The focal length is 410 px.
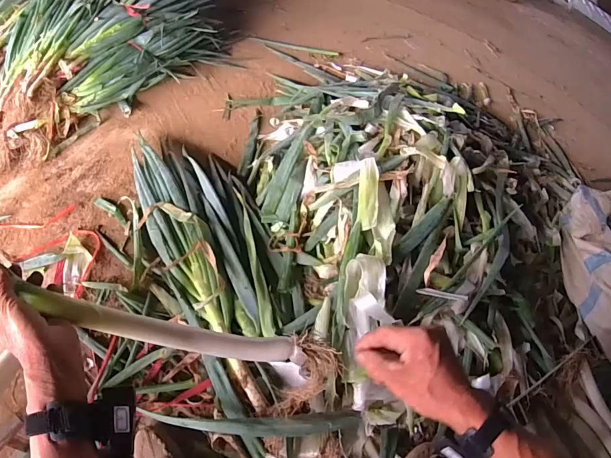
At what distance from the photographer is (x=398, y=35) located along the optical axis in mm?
2206

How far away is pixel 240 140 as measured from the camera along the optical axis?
133.8cm

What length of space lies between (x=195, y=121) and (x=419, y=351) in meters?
1.245

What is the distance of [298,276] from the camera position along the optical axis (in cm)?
96.7

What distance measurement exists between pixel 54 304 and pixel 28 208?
93.8 cm

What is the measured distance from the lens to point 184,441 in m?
0.735

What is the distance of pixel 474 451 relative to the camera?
0.323 meters

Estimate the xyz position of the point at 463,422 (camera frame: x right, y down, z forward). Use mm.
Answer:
(156, 167, 329)

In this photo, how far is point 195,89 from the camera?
1.511 meters

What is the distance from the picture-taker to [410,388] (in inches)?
14.14

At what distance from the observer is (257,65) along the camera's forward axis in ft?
5.576

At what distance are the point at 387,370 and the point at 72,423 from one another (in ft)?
0.975

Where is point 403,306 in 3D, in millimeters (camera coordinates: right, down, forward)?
(214, 158, 856)

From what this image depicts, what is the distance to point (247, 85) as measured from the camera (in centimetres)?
157.4

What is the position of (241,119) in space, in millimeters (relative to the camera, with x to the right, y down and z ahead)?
(-212, -395, 1421)
